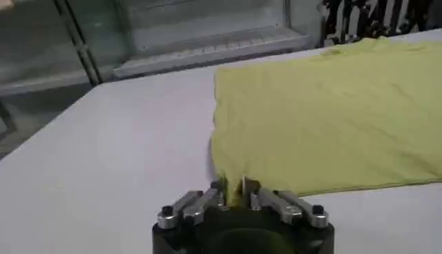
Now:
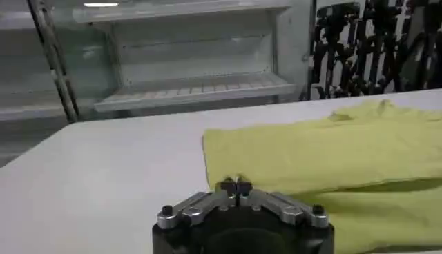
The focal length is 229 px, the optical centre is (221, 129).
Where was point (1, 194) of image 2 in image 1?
[62, 138]
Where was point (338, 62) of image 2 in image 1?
[355, 8]
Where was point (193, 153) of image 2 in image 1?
[210, 100]
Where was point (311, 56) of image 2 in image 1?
[325, 5]
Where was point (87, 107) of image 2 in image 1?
[108, 73]
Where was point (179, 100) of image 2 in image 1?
[193, 60]
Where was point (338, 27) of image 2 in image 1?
out of view
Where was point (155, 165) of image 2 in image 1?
[178, 110]
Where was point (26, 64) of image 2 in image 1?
[46, 36]
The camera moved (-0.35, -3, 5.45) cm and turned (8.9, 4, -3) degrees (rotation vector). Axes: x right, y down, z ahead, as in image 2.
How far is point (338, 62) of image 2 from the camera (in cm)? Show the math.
In image 1: (355, 8)
Lens distortion: small
Without the rotation = (355, 8) rotated by (-8.9, -4, 3) degrees = (332, 60)
Parallax in x = 332 - 338 = -6 px, too small to triangulate
Depth: about 108.0 cm
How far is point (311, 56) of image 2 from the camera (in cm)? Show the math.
In image 1: (325, 5)
Lens distortion: small
Without the rotation = (325, 5) rotated by (-8.9, -4, 3) degrees = (305, 55)
Parallax in x = 305 - 311 = -6 px, too small to triangulate
Depth: about 88.7 cm
